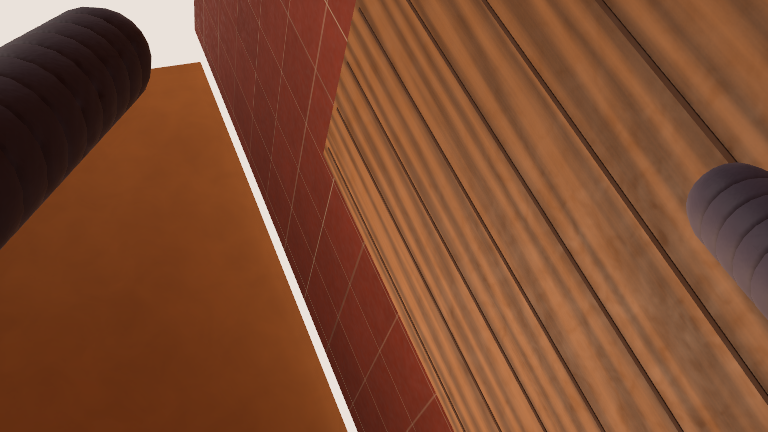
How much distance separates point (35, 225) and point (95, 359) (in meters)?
1.330

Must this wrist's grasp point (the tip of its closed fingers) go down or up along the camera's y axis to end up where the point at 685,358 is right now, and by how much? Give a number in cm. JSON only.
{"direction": "down", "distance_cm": 14.7}

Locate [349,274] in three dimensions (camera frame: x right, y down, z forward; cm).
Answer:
(-21.9, 37.1, 431.2)

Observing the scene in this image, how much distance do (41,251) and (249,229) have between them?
5.490ft

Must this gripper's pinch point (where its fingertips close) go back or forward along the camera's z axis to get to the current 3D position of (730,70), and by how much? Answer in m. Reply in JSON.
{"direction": "forward", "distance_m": 0.481}

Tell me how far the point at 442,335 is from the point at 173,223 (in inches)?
196.26

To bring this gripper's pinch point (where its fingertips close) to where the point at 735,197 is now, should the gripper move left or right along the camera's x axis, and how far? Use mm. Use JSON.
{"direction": "right", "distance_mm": 59}

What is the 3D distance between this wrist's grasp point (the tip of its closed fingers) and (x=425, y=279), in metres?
1.186

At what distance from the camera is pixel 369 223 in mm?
1517

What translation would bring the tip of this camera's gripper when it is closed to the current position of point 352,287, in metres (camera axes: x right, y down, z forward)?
(-0.201, 0.443, 4.177)

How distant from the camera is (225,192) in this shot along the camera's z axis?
618.9 centimetres

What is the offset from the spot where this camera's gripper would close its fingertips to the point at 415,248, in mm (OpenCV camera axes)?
(61, 52, 1187)

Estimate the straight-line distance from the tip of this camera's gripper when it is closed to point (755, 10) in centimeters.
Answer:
58.1

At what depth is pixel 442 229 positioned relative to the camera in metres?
1.207

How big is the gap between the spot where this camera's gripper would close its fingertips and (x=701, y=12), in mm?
611

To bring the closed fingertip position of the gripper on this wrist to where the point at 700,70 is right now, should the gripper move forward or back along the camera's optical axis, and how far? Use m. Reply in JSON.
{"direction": "forward", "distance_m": 0.510}

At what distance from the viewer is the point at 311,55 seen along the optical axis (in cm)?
401.7

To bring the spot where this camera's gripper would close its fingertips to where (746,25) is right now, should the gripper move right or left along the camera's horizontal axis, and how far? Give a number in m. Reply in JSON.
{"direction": "right", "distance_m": 0.318}

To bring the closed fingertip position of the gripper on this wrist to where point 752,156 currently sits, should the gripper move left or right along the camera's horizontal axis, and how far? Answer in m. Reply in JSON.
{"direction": "right", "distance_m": 0.336}

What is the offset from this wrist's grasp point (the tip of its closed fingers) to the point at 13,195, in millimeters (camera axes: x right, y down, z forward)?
(-38, -13, -73)
